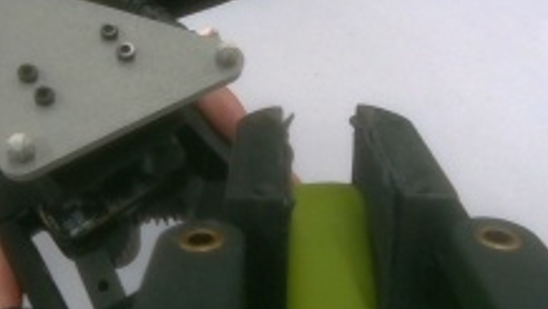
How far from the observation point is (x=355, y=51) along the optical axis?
1.352ft

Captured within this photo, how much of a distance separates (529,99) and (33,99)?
12.35 inches

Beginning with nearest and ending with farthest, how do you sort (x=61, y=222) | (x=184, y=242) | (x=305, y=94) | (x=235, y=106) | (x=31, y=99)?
1. (x=184, y=242)
2. (x=31, y=99)
3. (x=61, y=222)
4. (x=235, y=106)
5. (x=305, y=94)

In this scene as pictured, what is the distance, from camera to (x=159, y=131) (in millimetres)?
166

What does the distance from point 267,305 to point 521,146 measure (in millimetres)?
283

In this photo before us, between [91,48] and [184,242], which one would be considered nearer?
[184,242]

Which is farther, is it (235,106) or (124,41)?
(235,106)

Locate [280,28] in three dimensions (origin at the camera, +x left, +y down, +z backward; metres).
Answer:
(-0.005, -0.106, -0.451)

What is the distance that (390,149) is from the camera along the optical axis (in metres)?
0.087

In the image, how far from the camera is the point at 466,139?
13.05 inches

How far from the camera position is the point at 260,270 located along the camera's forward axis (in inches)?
3.03

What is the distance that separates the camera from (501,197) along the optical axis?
0.297 metres

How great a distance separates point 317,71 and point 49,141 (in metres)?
0.301

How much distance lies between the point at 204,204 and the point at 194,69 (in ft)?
0.198

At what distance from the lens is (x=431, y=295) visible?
0.079 meters

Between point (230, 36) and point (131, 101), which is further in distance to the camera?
point (230, 36)

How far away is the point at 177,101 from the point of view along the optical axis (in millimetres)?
129

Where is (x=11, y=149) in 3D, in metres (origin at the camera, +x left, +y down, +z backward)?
(0.054, -0.001, -0.111)

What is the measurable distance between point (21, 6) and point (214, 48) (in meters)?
0.046

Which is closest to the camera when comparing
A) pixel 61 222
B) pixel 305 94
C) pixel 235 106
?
pixel 61 222

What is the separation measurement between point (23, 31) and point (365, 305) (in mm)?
97

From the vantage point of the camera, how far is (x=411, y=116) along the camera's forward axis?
0.353 m

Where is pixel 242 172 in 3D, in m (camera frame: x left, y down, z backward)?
(0.005, 0.002, -0.082)
